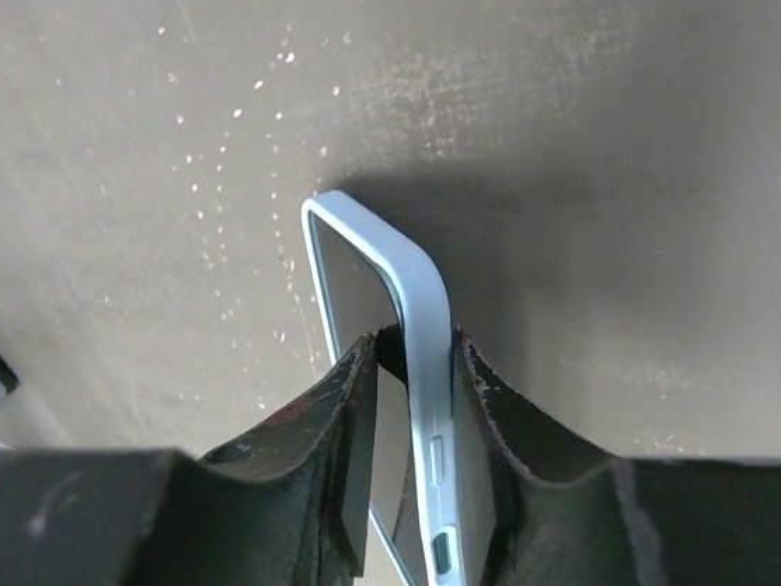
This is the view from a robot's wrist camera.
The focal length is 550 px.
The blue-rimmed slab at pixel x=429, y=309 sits 0.7in from the gripper's fingertips.
